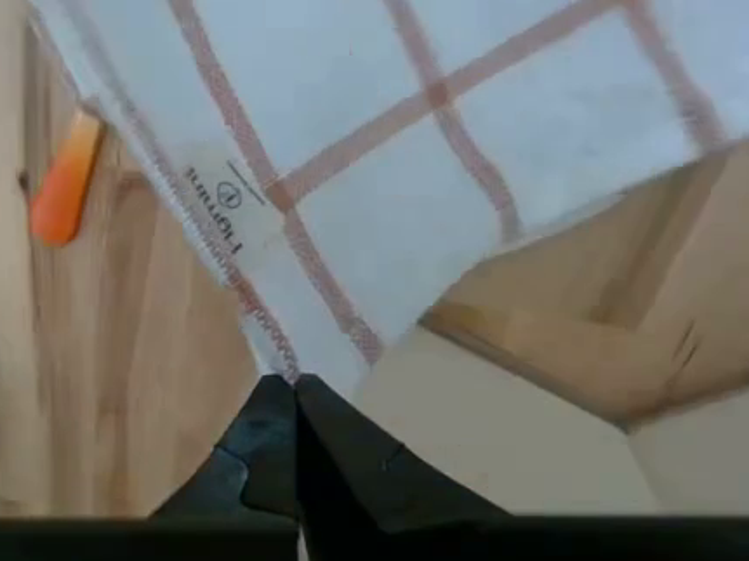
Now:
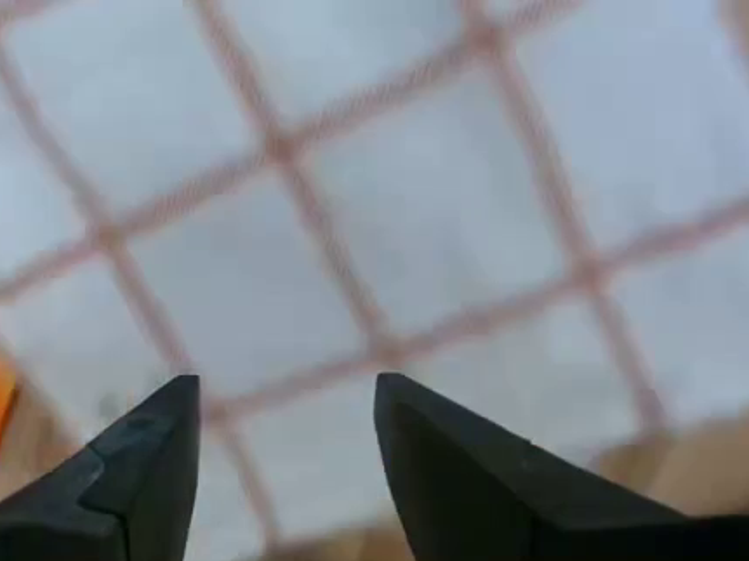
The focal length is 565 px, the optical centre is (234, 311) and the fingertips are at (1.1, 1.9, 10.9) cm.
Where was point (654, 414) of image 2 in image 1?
[707, 132]
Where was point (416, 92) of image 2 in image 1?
out of view
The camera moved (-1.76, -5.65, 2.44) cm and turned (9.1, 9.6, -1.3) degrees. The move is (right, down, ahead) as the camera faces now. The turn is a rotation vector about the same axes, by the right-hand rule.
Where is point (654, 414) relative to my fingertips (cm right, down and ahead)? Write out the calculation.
Match in image 1: (707, 132)
Lens distortion: small
With the camera's turn undone = (707, 132) rotated by (-9.1, -9.6, 1.3) degrees = (555, 249)
Shift in y = 249 - 414 = -165 px
Pixels from centre = 249 - 311 = -62 px
Depth = (focal length * move down - pixels from centre * move ahead) / shift = (565 * (-5.65) - (-62) * 2.44) / (-165) = (-3192.25 - (-151.28)) / (-165) = -3040.97 / (-165) = 18.4 cm
Right of the camera: about 13.9 cm
Down from the camera: about 3.4 cm
From the fingertips = (right, down, depth) - fingertips = (13.9, 3.4, 18.4) - (1.1, 1.9, 10.9) = (12.8, 1.5, 7.5) cm
If I closed now, would that point be between the fingertips? no
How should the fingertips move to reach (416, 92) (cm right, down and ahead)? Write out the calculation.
Match in image 1: out of view, so can't triangulate
Depth by eye: about 16.3 cm
Right of the camera = (x - centre x) * depth / focal length = (416 - 234) * 16.3 / 565 = 5.3 cm
Down from the camera = (y - centre y) * depth / focal length = (92 - 311) * 16.3 / 565 = -6.3 cm
From the fingertips = (right, down, depth) - fingertips = (5.3, -6.3, 16.3) - (1.1, 1.9, 10.9) = (4.2, -8.2, 5.4) cm
If I closed now, would that point be between the fingertips? no
